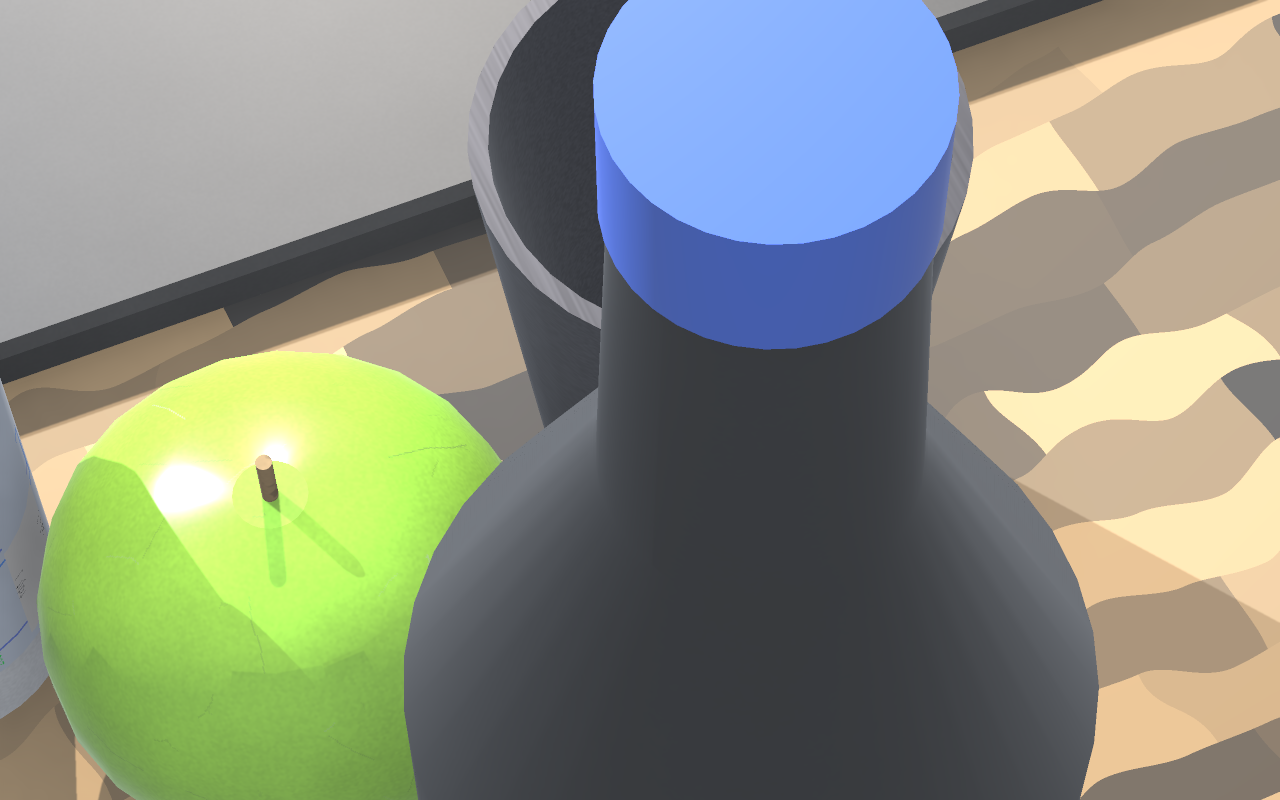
<question>Which is farther away in this picture, the point at x=643, y=279 or the point at x=911, y=590?</question>
<answer>the point at x=911, y=590</answer>
<question>Tell me the distance between the camera and the point at x=519, y=214.</question>
<answer>22.0 inches</answer>
<question>How much distance separates the camera from the point at x=1057, y=261?</question>
<answer>25.3 inches</answer>
<question>Which object has the greater depth, the point at x=547, y=429 or the point at x=568, y=373?</question>
<answer>the point at x=568, y=373</answer>
